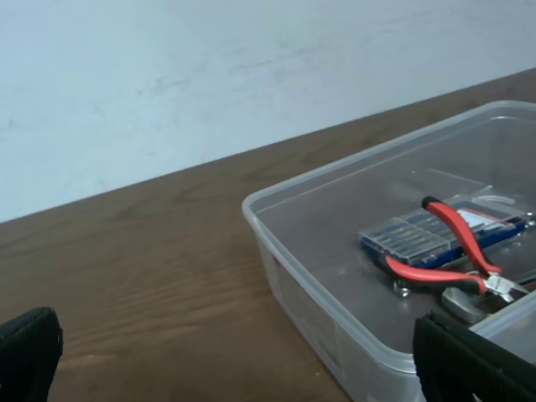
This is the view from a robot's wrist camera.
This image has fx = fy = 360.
sideways move needed to align with the container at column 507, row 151? (in meters)
Right: 0.283 m.

Robot, how far forward along the approach axis is the container from your fingertips? (in meters)
0.293 m.

